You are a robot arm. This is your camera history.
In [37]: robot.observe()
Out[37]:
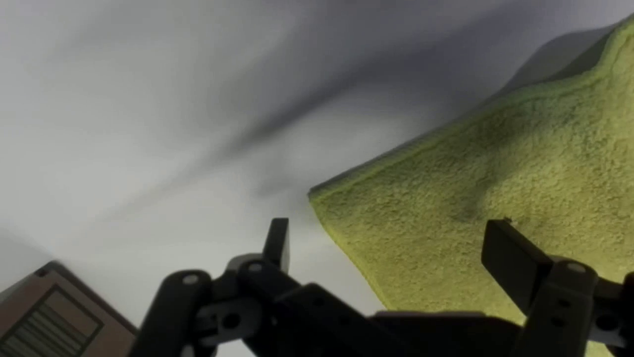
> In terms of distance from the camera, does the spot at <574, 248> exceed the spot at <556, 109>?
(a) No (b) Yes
b
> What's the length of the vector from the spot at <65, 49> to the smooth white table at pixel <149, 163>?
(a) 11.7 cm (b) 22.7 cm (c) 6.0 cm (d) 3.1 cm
c
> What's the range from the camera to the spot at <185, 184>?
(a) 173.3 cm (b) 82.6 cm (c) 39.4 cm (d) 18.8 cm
d
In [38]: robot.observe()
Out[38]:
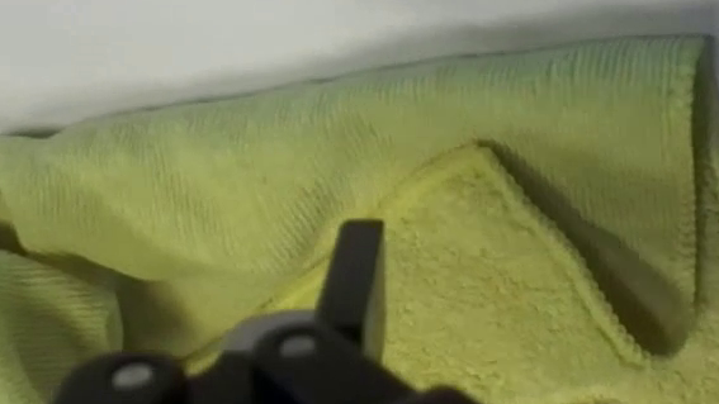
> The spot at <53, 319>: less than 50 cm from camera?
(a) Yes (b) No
a
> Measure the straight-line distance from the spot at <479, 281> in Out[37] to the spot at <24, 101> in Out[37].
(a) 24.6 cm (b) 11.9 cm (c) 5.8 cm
a
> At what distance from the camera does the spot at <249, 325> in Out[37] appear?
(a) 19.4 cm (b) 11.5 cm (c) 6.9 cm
b
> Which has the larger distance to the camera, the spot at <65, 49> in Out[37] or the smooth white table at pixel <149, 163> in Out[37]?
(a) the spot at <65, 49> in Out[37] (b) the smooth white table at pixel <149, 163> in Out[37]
b
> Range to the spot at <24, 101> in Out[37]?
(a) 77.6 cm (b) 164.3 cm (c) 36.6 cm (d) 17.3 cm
d
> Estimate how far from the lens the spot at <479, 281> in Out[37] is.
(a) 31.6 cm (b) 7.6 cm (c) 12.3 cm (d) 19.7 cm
d
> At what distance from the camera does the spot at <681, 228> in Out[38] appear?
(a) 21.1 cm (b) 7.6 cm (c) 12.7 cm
a
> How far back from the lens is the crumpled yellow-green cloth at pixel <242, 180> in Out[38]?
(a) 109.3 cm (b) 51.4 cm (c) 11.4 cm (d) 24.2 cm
d
